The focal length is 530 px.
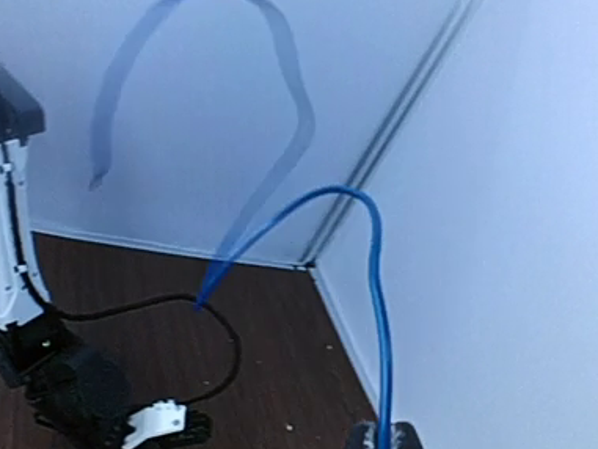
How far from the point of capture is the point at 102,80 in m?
0.758

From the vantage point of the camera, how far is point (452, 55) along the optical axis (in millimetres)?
882

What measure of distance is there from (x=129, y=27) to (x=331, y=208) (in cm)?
55.5

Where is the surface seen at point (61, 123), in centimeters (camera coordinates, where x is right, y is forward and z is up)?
(-38.0, 78.3, 15.0)

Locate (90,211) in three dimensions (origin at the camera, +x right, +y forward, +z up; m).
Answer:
(-0.375, 0.910, 0.017)

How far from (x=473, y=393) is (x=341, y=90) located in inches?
21.67

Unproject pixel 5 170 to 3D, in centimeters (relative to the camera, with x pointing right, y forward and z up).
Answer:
(-25.5, 41.4, 4.0)

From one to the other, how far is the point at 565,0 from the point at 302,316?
0.720m

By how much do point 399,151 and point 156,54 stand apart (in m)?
0.476

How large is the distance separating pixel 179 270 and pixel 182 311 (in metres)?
0.096

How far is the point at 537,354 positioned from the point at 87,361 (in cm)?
55.8

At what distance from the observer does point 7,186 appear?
0.420 m

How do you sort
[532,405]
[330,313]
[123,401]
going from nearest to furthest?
[123,401]
[532,405]
[330,313]

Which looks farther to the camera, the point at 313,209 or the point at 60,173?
the point at 313,209

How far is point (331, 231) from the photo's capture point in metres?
1.123

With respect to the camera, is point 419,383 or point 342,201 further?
point 342,201

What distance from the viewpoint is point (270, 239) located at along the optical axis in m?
1.102

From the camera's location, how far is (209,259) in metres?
1.006

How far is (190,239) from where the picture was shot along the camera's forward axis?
1.032 metres

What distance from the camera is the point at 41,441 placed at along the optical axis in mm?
586

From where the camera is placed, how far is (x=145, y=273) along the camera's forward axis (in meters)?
0.902

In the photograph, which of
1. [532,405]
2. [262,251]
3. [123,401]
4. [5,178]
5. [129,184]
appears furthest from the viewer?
[262,251]

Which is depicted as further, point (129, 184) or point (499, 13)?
point (129, 184)
